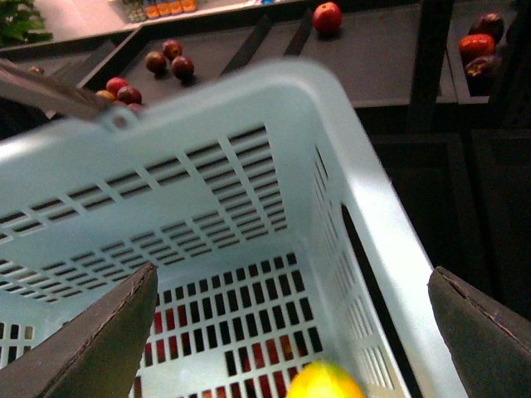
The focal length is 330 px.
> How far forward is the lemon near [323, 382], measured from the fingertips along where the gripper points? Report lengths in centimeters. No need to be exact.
8 cm
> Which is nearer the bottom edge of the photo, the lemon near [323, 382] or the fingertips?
the lemon near [323, 382]
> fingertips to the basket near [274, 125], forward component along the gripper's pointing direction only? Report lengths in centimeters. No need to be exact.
13 cm
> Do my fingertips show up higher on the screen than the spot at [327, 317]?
yes
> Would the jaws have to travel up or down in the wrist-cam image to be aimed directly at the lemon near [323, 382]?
down
